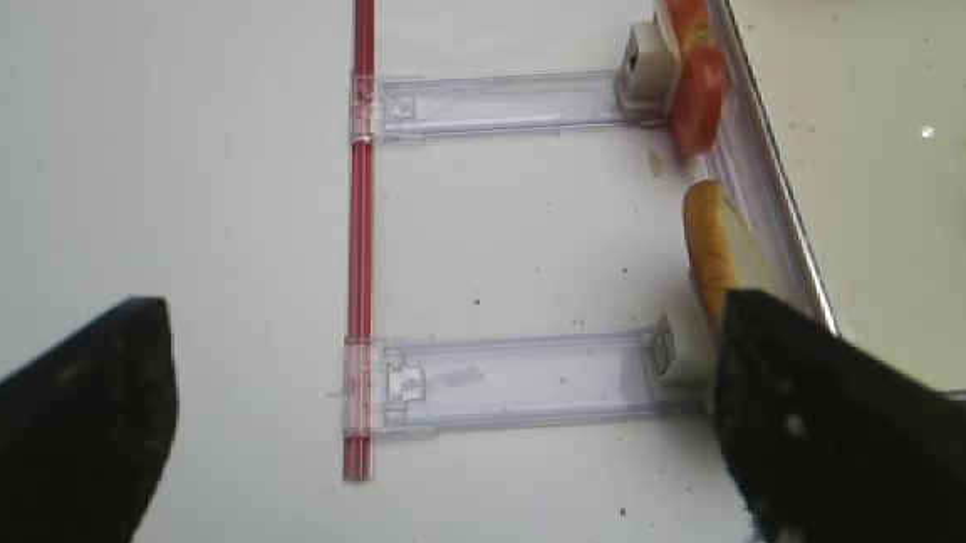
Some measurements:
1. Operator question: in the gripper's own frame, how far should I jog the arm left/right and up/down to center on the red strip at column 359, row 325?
left: 3.4 cm, down: 12.2 cm
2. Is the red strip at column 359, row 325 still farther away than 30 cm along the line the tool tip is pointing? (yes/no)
no
